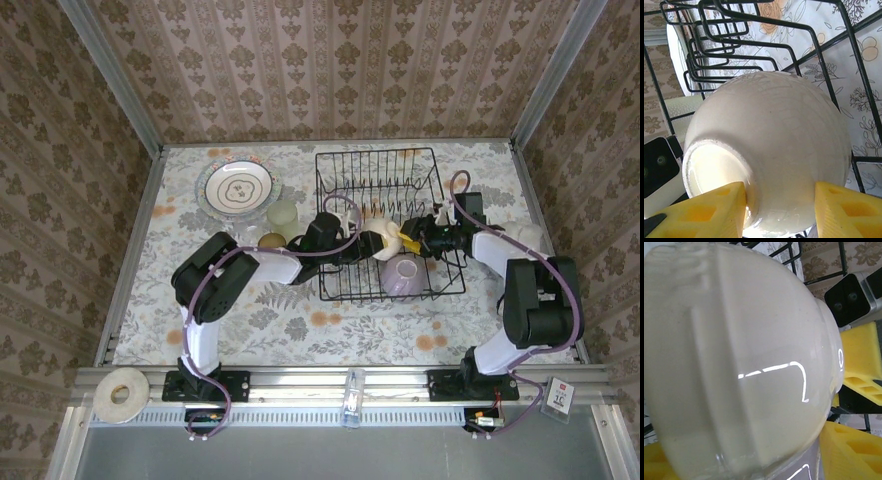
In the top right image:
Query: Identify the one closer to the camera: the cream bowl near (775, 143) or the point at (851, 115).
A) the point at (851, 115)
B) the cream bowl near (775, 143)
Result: B
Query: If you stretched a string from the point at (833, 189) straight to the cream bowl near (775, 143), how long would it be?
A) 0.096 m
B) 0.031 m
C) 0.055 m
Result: B
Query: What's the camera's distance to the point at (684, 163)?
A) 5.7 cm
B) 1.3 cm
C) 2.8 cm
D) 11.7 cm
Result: D
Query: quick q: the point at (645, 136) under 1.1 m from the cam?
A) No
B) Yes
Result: B
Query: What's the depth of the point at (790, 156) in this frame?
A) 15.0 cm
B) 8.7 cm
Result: B
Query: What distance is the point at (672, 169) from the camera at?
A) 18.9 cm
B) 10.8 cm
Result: A
